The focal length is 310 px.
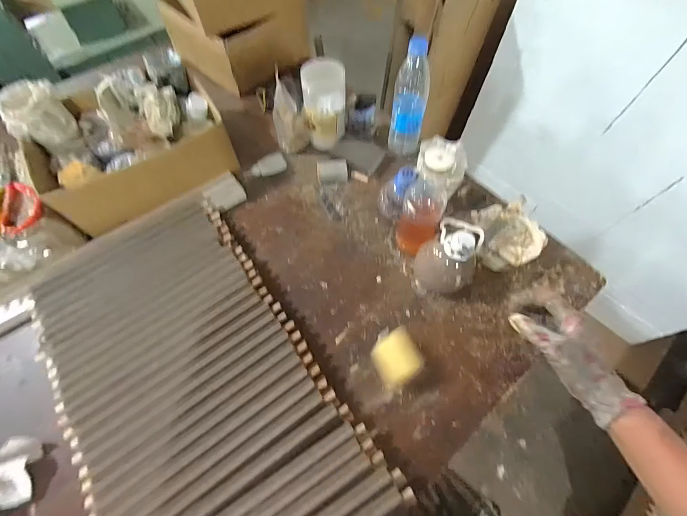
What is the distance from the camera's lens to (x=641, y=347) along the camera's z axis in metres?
1.098

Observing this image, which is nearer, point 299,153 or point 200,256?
point 200,256

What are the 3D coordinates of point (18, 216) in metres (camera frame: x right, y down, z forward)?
(-0.511, -0.065, 0.489)

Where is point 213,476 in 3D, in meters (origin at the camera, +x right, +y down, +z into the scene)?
(-0.156, 0.263, 0.374)

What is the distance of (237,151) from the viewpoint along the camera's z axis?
2.590ft

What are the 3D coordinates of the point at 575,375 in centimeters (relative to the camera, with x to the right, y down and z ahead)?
(24.8, 12.6, 33.3)

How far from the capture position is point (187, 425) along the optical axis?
40.2 cm

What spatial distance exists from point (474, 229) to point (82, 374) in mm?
608

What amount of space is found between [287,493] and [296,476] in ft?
0.065

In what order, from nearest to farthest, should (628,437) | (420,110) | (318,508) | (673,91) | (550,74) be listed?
(628,437)
(318,508)
(420,110)
(673,91)
(550,74)

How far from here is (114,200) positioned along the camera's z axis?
1.834 ft

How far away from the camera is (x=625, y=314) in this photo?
3.534ft

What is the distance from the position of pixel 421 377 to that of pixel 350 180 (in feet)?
1.295

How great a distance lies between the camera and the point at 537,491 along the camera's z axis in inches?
40.88

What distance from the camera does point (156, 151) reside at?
1.872ft

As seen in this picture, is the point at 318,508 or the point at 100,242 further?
the point at 100,242

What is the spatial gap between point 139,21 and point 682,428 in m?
2.344

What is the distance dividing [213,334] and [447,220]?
1.312ft

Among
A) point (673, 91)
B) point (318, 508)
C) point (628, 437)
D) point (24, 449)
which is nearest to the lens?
point (628, 437)

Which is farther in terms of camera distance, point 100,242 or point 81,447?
point 100,242

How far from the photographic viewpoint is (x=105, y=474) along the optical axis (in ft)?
1.244

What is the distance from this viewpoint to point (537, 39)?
766 mm

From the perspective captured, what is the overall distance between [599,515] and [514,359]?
93.7cm
